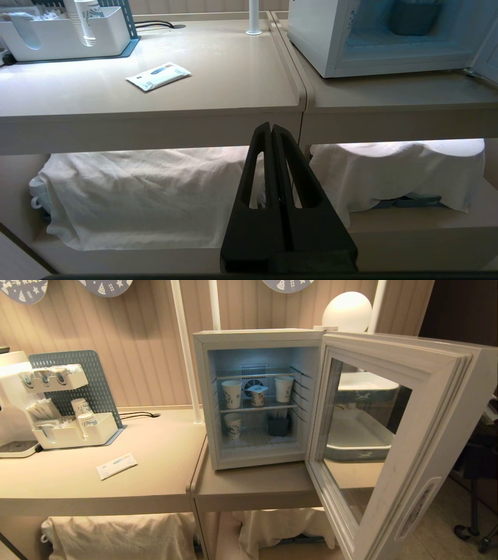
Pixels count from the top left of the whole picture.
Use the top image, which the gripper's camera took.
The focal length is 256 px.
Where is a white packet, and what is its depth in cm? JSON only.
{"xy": [158, 76], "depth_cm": 60.1}
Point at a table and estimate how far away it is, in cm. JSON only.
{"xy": [156, 128], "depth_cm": 51.8}
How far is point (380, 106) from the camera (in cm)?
50.2
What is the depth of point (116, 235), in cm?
83.6
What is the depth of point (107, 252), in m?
0.828
